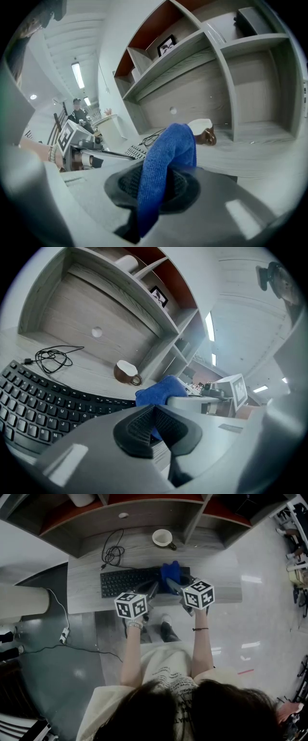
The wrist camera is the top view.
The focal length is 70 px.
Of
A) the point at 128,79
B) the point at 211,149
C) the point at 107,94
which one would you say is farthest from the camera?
the point at 107,94

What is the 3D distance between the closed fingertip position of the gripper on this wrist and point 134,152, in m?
0.245

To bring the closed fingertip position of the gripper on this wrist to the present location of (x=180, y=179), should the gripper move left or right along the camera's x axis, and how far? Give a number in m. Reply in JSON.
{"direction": "right", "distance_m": 0.034}

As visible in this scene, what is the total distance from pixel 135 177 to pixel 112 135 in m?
1.327

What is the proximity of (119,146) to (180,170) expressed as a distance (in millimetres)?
578

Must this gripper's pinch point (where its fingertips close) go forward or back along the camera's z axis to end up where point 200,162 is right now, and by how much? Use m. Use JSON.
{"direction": "forward", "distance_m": 0.064}

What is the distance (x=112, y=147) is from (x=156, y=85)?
1.268m

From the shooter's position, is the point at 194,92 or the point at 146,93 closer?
the point at 194,92

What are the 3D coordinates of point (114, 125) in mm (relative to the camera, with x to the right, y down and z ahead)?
(-717, 36, 1199)

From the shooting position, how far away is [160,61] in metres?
0.219

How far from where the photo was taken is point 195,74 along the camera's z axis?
26.2cm

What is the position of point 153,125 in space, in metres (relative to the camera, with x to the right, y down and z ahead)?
(-0.010, 0.018, 0.658)

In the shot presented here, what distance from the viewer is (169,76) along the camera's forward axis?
335mm

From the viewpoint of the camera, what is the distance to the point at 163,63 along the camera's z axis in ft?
0.780

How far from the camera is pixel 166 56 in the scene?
198 millimetres

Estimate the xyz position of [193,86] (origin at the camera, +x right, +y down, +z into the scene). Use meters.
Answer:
(0.186, -0.175, 0.300)

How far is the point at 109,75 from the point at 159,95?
116.3 centimetres

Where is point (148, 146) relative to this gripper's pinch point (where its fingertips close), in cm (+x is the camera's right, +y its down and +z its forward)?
(-2.2, 7.0, 26.5)

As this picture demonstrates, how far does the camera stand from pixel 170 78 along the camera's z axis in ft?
1.110

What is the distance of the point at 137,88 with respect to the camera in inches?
17.11

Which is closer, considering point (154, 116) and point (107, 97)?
point (154, 116)

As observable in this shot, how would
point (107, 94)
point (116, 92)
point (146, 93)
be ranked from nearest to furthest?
point (146, 93), point (116, 92), point (107, 94)

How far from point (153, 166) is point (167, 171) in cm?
2.6

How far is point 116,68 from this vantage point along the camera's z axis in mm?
421

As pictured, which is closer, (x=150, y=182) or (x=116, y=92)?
(x=150, y=182)

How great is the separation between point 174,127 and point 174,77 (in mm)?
341

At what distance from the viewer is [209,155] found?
6.89 inches
